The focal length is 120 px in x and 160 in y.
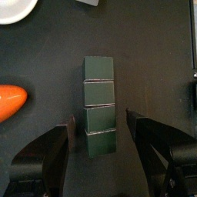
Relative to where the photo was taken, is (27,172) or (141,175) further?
(141,175)

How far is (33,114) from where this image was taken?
0.177m

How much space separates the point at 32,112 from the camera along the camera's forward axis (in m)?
0.177

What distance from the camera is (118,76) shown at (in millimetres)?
202

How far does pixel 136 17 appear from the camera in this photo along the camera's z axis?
0.209 meters

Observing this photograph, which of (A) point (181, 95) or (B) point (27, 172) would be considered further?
(A) point (181, 95)

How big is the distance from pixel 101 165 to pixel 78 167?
37 mm

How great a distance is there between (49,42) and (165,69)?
201 mm

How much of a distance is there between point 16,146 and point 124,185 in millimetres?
175

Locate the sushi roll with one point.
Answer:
(99, 118)

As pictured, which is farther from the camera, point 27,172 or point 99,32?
point 99,32

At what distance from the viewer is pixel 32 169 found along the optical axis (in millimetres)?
69

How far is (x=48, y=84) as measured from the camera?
181mm

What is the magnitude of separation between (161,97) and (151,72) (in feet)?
0.127

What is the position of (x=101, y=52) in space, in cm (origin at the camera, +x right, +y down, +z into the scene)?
(0.5, -5.7, 19.6)

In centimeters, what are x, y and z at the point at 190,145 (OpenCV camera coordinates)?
(5.6, 2.1, 7.4)

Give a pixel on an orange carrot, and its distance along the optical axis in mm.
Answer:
(11, 102), 150 mm

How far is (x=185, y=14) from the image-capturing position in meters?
0.227

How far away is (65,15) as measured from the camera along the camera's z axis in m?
0.186
